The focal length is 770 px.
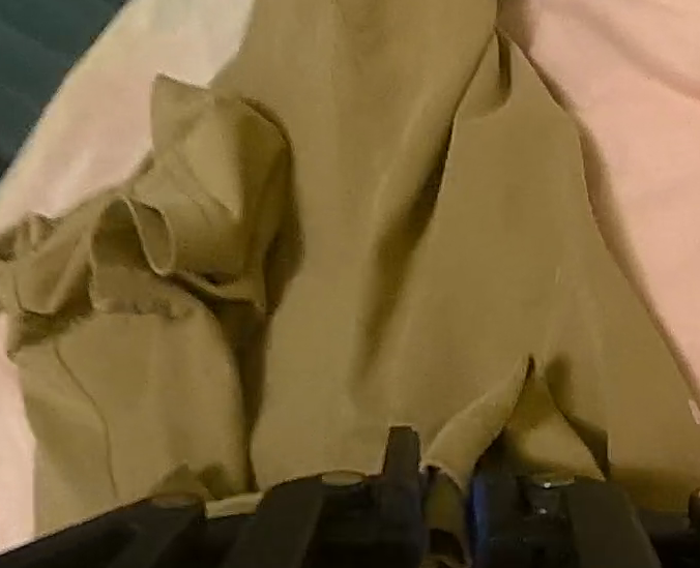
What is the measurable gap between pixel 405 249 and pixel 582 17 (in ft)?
0.280

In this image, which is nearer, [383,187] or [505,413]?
[505,413]

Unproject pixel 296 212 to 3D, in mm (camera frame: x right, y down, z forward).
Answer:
(-16, -21, 230)

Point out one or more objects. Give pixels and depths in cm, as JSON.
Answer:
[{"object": "bunched sleeve", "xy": [153, 243], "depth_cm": 21.1}]

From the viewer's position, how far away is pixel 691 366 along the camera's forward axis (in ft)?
0.465

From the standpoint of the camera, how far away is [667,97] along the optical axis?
17.1 centimetres

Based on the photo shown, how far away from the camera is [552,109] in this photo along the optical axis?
0.610ft

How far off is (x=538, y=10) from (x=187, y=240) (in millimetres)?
125

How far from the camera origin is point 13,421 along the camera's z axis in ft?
1.410

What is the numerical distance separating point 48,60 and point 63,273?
1635 millimetres

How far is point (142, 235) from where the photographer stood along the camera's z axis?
214mm

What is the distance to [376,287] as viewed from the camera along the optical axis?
19.6cm

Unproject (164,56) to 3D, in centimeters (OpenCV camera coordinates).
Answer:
(-12.1, -14.4, 46.8)

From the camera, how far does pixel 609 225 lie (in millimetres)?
171

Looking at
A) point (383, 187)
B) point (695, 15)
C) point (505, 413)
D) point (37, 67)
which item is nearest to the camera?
point (505, 413)

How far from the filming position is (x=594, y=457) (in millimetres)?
137

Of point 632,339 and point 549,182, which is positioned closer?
point 632,339

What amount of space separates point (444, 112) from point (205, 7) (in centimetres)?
30.3
